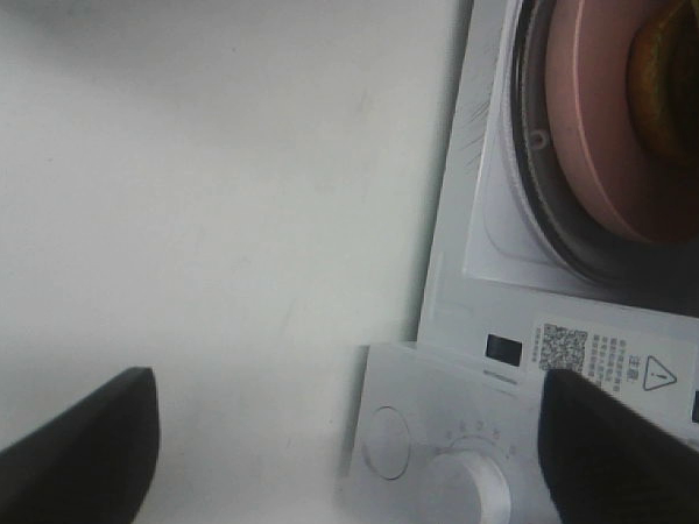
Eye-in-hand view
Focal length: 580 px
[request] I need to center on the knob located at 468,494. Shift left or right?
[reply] Right!
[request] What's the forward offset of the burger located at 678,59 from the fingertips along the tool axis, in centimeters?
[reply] Approximately 27.8 centimeters.
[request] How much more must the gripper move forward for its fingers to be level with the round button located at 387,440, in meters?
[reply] The round button located at 387,440: 0.154 meters.
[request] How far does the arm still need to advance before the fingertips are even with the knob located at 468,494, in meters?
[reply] Something like 0.086 meters.
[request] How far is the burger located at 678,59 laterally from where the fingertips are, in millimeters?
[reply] 207 millimeters to the right, more or less.
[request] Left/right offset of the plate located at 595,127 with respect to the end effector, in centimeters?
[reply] 15.7 centimeters to the right, approximately.
